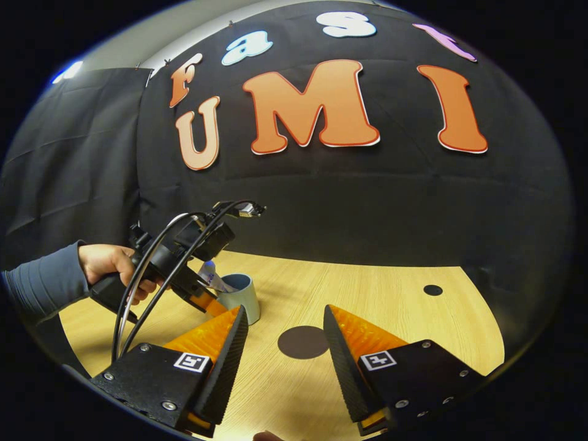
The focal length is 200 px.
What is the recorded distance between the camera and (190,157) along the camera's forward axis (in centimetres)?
65.8

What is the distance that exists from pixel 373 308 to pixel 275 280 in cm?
26.9

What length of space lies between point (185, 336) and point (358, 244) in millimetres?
510

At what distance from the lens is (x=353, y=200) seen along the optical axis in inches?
19.21

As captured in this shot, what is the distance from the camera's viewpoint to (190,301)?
0.780 ft

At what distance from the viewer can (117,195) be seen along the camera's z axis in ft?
2.123

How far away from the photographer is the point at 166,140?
676 mm

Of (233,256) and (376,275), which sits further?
(233,256)

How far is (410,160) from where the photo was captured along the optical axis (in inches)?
15.08

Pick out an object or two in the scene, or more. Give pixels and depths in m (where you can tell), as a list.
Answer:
- cup [244, 295]: 0.305 m
- coaster [303, 342]: 0.271 m
- blue-grey sleeve [41, 285]

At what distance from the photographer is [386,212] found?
46.2 centimetres

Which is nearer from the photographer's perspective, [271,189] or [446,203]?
[446,203]

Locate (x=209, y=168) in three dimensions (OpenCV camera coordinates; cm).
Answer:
(-29.6, -21.2, 63.2)

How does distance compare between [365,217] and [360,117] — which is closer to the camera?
[360,117]

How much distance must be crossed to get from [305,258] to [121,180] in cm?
94.5

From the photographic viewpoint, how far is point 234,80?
1.540ft

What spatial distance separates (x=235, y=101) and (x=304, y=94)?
9.21 inches

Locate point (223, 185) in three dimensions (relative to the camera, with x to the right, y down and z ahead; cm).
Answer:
(-23.9, -13.6, 63.4)
